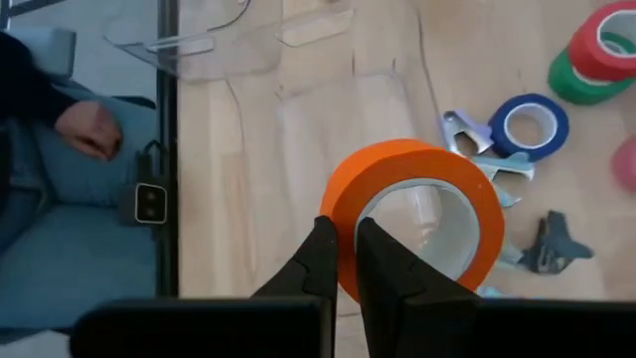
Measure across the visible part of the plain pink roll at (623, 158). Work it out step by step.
True size ≈ 3.9 cm
Endpoints: (623, 142), (623, 186)
Size in pixels = 186 − 142 = 44 px
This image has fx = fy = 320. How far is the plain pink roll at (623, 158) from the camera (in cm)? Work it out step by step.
Distance from the camera = focal length × true size ÷ size in pixels = 320 × 3.9 ÷ 44 = 28.4 cm
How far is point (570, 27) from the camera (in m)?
0.317
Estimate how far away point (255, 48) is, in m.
0.400
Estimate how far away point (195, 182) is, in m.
0.391
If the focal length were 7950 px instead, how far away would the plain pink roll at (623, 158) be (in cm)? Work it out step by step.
Distance from the camera = focal length × true size ÷ size in pixels = 7950 × 3.9 ÷ 44 = 704.7 cm
